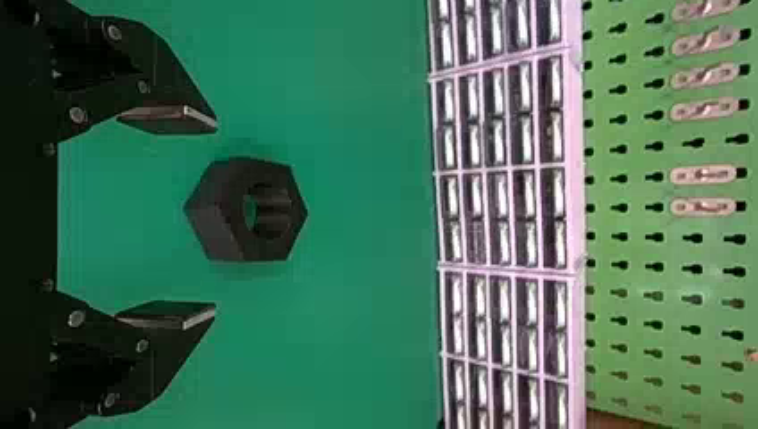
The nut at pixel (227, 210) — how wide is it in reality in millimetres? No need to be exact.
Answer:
about 102 mm
